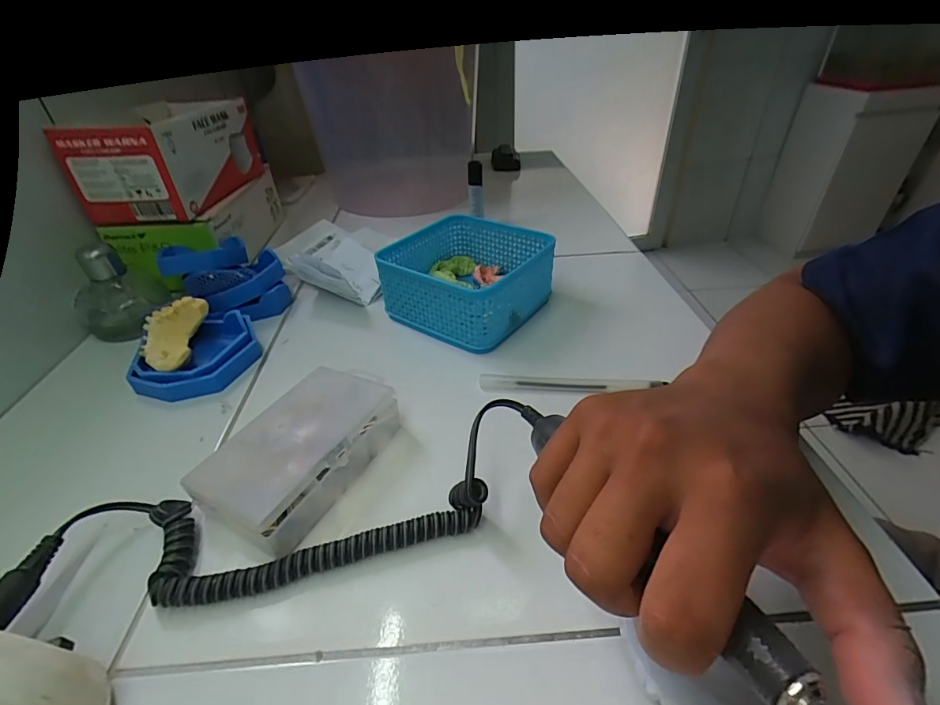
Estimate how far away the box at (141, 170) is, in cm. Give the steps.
Opposite edges: (71, 185), (258, 142)
Physical size ≈ 21.2 cm
Size in the image = √((258 − 71)² + (185 − 142)²) = 192 px
Focal length ≈ 440 px
Depth = focal length × physical size ÷ size in the image = 440 × 21.2 ÷ 192 = 48.6 cm
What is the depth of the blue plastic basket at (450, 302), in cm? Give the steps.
Opposite edges: (379, 278), (552, 278)
Physical size ≈ 16.8 cm
Size in the image = 552 − 379 = 173 px
Depth = focal length × physical size ÷ size in the image = 440 × 16.8 ÷ 173 = 42.7 cm
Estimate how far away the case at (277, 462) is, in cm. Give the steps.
Opposite edges: (227, 525), (374, 379)
Physical size ≈ 13.3 cm
Size in the image = √((374 − 227)² + (525 − 379)²) = 207 px
Depth = focal length × physical size ÷ size in the image = 440 × 13.3 ÷ 207 = 28.3 cm
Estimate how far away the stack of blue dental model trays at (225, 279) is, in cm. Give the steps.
Opposite edges: (161, 274), (285, 274)
Physical size ≈ 12.6 cm
Size in the image = 285 − 161 = 124 px
Depth = focal length × physical size ÷ size in the image = 440 × 12.6 ÷ 124 = 44.7 cm
